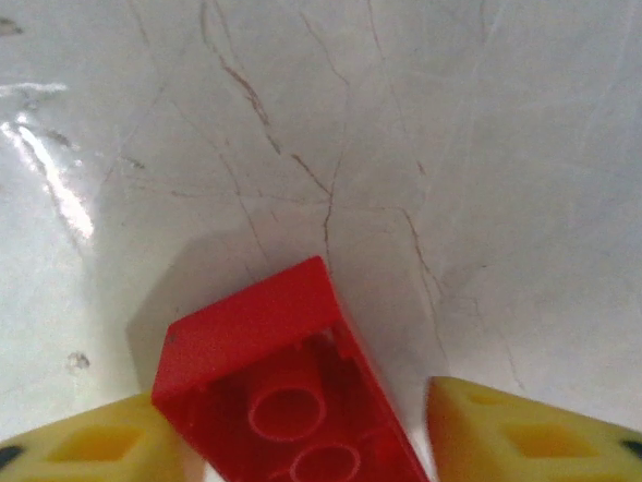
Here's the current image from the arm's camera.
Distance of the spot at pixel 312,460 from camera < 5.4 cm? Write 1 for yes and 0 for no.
0
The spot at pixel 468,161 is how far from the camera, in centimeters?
roughly 7.9 cm
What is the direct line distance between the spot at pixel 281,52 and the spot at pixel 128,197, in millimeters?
roughly 35 mm
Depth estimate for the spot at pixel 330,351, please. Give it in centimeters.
roughly 8.0 cm
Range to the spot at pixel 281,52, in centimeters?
roughly 6.6 cm
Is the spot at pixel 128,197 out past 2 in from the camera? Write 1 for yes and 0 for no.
1
